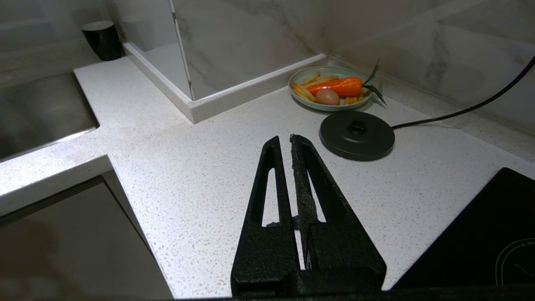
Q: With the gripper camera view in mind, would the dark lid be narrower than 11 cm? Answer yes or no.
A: no
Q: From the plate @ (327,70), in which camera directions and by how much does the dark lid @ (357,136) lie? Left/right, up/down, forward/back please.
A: right by 1.3 cm, then down by 18.1 cm, then back by 19.1 cm
